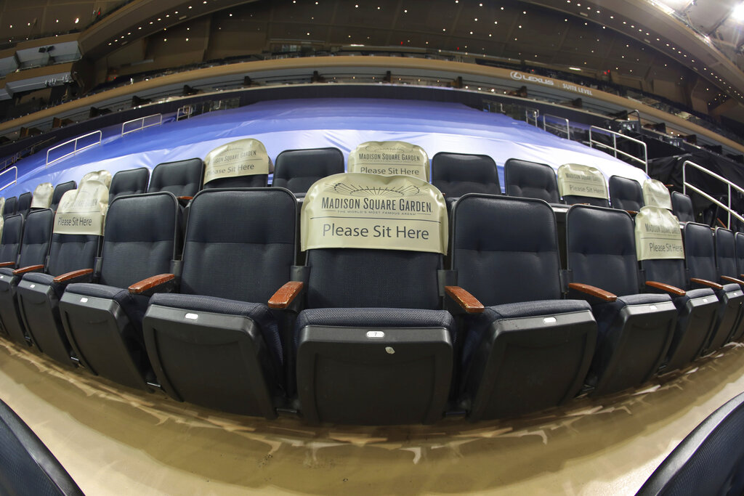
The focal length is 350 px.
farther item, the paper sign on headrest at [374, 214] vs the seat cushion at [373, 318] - the paper sign on headrest
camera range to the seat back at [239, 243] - 135.4 centimeters
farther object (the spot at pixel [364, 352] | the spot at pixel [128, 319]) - the spot at pixel [128, 319]
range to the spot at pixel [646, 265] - 182.9 centimeters
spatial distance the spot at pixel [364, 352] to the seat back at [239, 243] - 71.1 centimeters
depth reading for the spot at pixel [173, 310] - 103.0 centimeters
